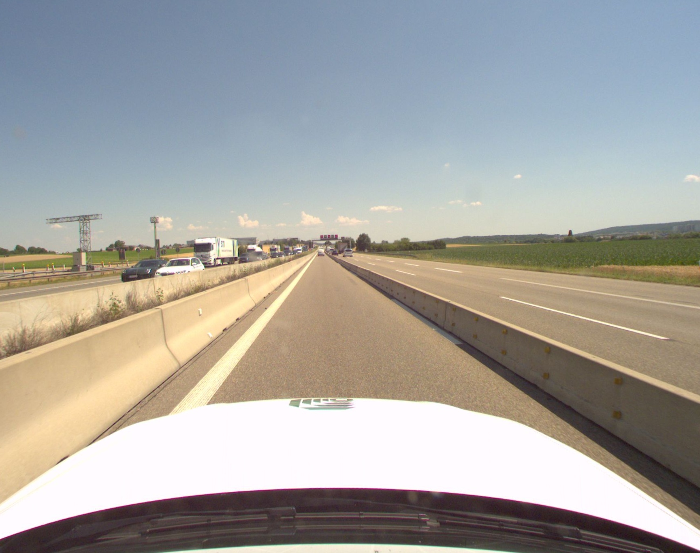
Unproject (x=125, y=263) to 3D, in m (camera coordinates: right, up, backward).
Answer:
(-30.15, 1.65, -49.90)

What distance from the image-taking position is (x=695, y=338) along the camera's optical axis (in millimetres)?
7279

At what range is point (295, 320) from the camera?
876cm

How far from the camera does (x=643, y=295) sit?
13387mm

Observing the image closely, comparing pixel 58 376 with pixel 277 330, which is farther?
pixel 277 330

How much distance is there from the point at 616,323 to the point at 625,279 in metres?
13.8

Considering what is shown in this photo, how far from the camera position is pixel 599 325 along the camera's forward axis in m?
8.22

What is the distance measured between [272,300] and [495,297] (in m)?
6.99

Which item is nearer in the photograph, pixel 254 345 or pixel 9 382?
pixel 9 382

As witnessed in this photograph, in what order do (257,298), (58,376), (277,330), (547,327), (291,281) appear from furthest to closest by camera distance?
1. (291,281)
2. (257,298)
3. (547,327)
4. (277,330)
5. (58,376)

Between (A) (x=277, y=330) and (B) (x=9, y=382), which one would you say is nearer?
(B) (x=9, y=382)

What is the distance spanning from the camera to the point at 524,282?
18.8 meters

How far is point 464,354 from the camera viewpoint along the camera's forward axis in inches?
234

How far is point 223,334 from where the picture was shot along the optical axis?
23.7 feet

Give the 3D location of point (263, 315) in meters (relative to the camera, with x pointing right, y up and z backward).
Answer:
(-2.11, -0.92, -9.34)

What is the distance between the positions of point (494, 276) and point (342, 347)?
18.1 m

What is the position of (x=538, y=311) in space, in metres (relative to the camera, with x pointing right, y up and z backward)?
(4.52, -0.81, -10.09)

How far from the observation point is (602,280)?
1951 cm

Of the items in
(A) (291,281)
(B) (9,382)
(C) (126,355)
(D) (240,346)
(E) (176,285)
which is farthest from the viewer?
(A) (291,281)

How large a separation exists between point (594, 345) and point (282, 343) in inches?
194

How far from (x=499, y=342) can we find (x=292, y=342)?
10.3ft

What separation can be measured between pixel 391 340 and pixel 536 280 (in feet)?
48.8

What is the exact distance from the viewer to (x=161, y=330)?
4.92m
